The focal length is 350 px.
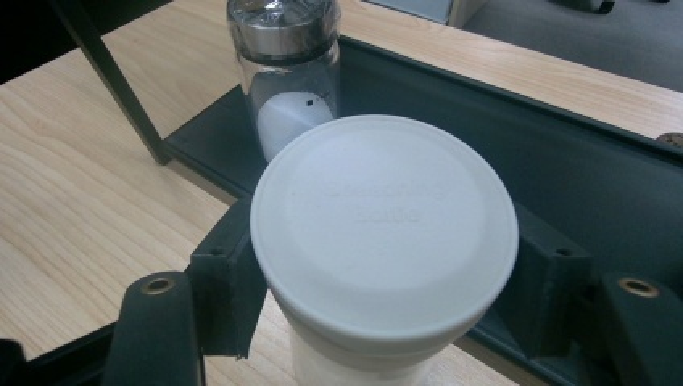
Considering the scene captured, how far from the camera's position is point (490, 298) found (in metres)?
0.069

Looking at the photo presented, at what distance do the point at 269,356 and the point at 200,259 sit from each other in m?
0.203

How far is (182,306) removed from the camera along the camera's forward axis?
2.39 inches

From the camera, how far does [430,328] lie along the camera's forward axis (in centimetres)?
6.5

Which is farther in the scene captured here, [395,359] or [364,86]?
[364,86]

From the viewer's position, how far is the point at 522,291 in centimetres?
8.0

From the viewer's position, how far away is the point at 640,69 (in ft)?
4.898

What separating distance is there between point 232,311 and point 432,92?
37.1cm

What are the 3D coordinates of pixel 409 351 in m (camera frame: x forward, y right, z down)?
(0.069, 0.014, 0.031)

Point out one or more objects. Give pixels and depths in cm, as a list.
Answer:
- wide cap (384, 224): 7.8 cm

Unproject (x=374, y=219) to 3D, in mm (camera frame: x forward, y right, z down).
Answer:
(79, 7, 6)

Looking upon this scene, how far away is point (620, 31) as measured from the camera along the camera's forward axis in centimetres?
167.3

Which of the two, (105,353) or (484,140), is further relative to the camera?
(484,140)

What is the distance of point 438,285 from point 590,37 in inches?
82.77

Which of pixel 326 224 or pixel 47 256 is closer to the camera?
pixel 326 224

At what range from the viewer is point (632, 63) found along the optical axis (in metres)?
1.519

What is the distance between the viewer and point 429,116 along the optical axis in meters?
0.368

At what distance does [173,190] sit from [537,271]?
34.3cm
